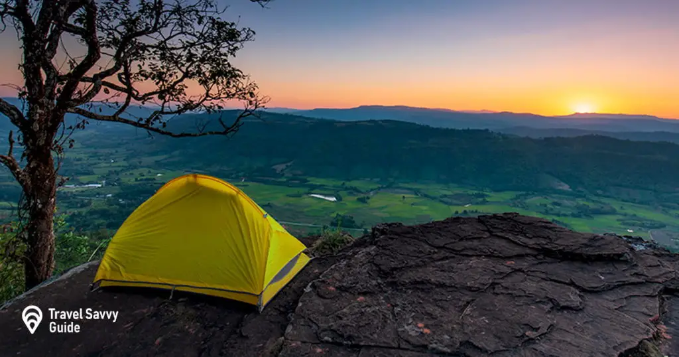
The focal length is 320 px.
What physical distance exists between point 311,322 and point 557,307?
3931mm

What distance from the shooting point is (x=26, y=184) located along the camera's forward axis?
20.9ft

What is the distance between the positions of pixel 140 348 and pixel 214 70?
6091 mm

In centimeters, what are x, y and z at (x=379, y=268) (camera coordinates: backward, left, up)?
(-623, -79, -177)

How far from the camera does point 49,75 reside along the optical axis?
638 centimetres

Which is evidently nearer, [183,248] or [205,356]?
[205,356]

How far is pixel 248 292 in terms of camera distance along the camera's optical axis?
18.4 ft

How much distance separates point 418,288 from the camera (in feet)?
18.4

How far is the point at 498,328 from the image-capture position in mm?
4586

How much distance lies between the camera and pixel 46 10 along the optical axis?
6.12 meters

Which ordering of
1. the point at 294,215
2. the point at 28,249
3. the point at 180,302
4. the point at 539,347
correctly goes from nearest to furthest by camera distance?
the point at 539,347, the point at 180,302, the point at 28,249, the point at 294,215

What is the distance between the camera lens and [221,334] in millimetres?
4980

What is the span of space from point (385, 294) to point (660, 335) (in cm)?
395

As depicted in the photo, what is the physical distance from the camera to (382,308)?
5.16 m

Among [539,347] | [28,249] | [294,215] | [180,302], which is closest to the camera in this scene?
[539,347]

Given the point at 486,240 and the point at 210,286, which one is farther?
the point at 486,240

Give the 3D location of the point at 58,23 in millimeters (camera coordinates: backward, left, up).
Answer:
(-6266, 5563, 3060)

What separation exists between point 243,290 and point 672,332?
6687mm

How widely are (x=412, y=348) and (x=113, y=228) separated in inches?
2566

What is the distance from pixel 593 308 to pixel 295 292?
4.98 metres

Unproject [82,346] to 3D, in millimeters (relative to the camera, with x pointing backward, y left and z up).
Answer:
(-4742, 3843, -2504)

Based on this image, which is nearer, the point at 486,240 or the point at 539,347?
the point at 539,347

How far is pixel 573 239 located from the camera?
6984 mm
